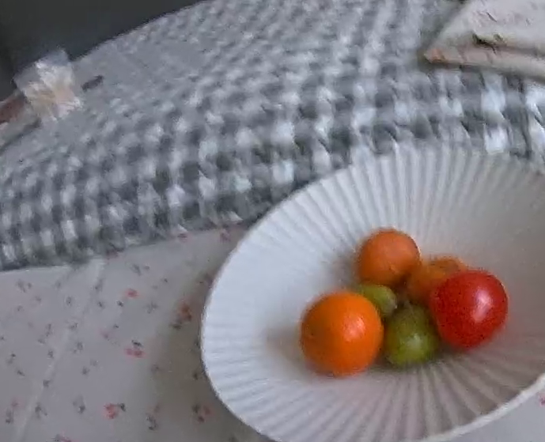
<question>Farther one, the spot at pixel (311, 168) or the spot at pixel (448, 433)?</question>
<answer>the spot at pixel (311, 168)</answer>
<question>What's the spatial distance between the spot at pixel (470, 368) and the spot at pixel (300, 130)?</question>
<answer>roughly 9.4 inches</answer>
<question>Find the depth of the spot at pixel (111, 1).</question>
<answer>roughly 38.3 inches</answer>
<question>Let me know the depth of the spot at pixel (300, 130).</question>
<answer>roughly 17.3 inches</answer>
<question>Which sits closer to the camera, the spot at pixel (258, 346) or the spot at pixel (470, 368), in this frame?</question>
<answer>the spot at pixel (470, 368)</answer>
